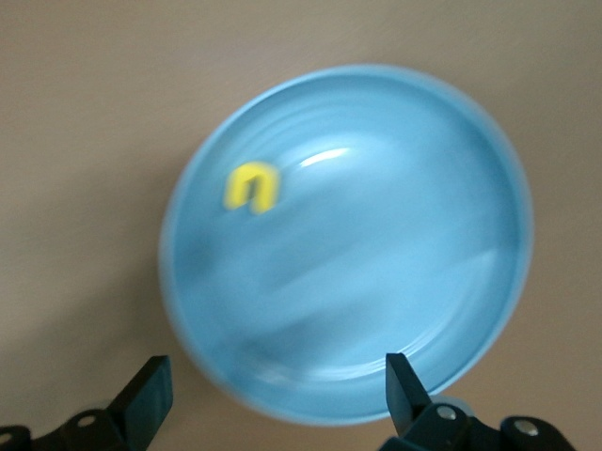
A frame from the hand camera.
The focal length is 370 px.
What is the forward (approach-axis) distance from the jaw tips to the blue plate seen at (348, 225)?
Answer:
53 millimeters
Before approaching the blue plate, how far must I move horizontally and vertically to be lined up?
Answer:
right 38 millimeters; up 54 millimeters
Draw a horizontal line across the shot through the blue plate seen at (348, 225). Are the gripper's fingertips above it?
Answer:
no
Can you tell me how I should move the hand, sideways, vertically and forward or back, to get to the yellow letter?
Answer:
left 10 millimeters; up 84 millimeters; forward 36 millimeters
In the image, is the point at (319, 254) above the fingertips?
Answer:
yes
